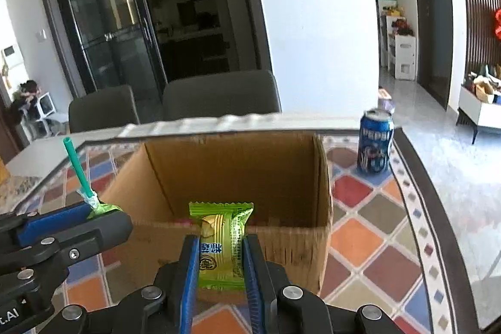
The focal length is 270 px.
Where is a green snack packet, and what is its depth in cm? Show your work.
Pixel: (222, 221)
Endpoints: (219, 289), (221, 203)
Apparent size = √((221 - 219)² + (289 - 203)²) = 86 px
Real size ≈ 3.9 cm
Depth = focal length · real size / apparent size = 270 · 3.9 / 86 = 12.2 cm
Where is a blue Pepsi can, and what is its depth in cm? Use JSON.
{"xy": [375, 124], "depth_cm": 37.5}
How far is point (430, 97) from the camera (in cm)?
221.1
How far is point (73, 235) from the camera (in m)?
0.105
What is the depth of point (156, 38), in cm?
153.5
